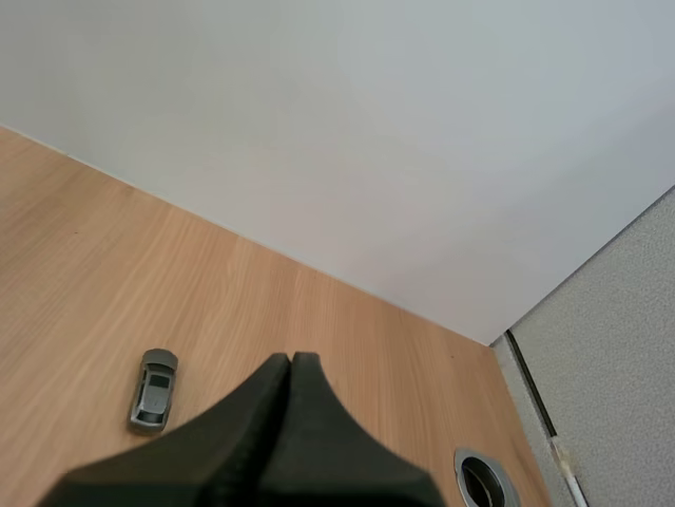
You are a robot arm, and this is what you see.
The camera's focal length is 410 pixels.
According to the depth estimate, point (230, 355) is 373 mm from the camera.
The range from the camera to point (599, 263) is 521 mm.
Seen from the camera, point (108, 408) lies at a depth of 288 mm.
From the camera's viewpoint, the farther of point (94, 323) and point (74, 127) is point (74, 127).
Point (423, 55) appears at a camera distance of 379 mm.
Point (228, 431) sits 68 mm from the camera.
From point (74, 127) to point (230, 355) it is 292 mm.
